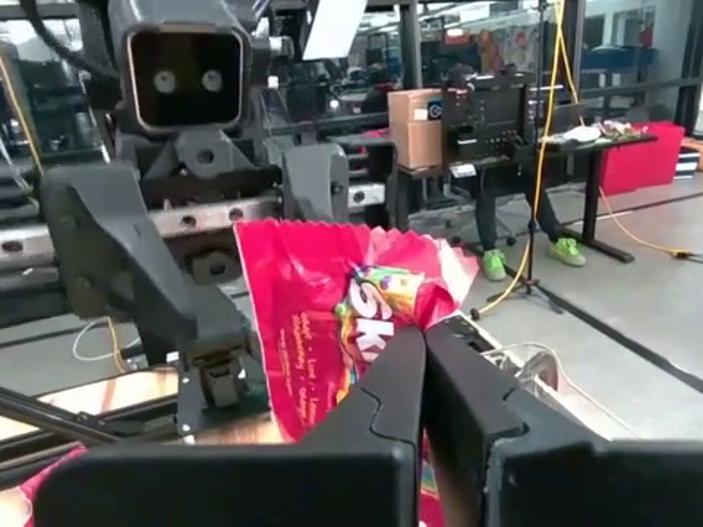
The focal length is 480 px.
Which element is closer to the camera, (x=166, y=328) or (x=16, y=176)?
(x=166, y=328)

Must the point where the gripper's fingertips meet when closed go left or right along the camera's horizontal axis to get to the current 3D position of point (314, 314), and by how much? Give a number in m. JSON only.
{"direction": "left", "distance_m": 0.026}

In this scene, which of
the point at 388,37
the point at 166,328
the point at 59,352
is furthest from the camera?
the point at 388,37

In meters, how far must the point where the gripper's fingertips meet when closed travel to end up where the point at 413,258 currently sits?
0.021

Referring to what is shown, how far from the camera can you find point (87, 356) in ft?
8.285

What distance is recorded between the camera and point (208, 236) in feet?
0.722

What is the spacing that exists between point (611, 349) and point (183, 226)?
89.24 inches

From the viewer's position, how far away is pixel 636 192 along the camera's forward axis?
13.173 feet

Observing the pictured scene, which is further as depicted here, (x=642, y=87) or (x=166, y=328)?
(x=642, y=87)

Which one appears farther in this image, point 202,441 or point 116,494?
point 202,441

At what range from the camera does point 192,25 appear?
0.190m

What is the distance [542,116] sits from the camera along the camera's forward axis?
233.6 cm

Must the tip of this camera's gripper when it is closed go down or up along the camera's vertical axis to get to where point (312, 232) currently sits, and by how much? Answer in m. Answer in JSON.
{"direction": "up", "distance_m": 0.026}

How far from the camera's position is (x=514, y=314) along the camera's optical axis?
242.6 centimetres

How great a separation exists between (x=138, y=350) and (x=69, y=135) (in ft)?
5.402

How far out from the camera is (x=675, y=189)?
13.166 feet

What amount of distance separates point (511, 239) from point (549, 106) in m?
1.026

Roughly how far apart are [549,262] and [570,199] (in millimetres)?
1224

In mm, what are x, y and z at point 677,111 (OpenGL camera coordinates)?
(3302, 1537, -4568)

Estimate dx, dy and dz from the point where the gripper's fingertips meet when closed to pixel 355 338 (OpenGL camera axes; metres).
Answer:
(-0.016, 0.001, -0.004)

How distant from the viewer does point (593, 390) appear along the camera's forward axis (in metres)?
1.830

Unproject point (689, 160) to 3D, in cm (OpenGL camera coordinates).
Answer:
(318.5, 97.5, -424.9)

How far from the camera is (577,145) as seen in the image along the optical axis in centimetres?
249.9

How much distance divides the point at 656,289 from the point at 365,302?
293.6 centimetres

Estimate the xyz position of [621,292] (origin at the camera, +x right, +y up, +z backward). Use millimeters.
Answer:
(1491, -157, -2518)

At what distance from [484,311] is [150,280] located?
247.0 cm

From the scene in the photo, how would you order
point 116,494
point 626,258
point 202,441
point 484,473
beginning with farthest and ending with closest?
1. point 626,258
2. point 202,441
3. point 484,473
4. point 116,494
